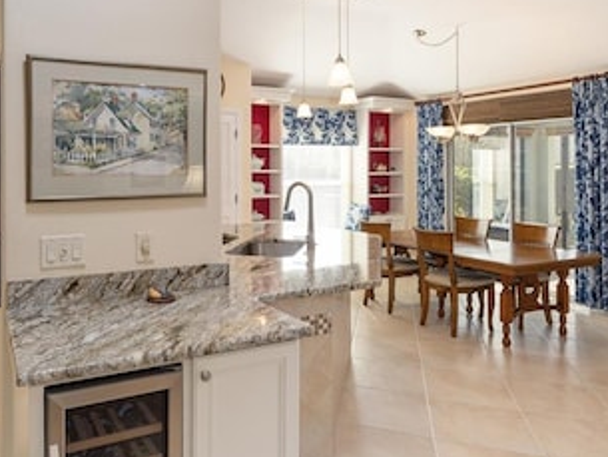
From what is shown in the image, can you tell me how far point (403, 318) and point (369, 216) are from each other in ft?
7.75

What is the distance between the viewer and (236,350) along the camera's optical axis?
1.69 m

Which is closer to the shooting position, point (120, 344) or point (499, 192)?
point (120, 344)

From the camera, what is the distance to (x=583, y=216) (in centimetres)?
617

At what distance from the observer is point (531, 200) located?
23.0ft

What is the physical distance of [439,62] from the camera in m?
6.60

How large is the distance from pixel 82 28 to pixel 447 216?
6.35 meters

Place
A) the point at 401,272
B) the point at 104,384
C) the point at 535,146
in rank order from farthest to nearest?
the point at 535,146 → the point at 401,272 → the point at 104,384

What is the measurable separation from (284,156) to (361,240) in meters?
3.17

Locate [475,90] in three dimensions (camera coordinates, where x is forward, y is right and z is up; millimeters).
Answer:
(7060, 2048, 1736)

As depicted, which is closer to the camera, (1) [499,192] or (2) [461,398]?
(2) [461,398]

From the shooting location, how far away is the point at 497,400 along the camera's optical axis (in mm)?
3788

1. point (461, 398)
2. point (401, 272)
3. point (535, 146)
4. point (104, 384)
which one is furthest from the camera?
point (535, 146)

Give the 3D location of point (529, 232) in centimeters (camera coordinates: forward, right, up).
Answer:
(568, 206, 1)

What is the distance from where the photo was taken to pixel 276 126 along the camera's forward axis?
22.0 ft

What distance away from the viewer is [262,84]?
265 inches

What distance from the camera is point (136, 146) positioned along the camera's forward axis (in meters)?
2.02

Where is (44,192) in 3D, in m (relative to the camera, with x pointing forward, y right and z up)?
(1.84, -0.93, 0.13)

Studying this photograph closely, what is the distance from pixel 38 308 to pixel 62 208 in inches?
14.1

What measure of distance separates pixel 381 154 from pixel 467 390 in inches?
182

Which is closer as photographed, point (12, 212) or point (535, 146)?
point (12, 212)

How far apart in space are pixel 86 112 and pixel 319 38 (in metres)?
4.42

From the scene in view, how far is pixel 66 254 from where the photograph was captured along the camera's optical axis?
1921 mm
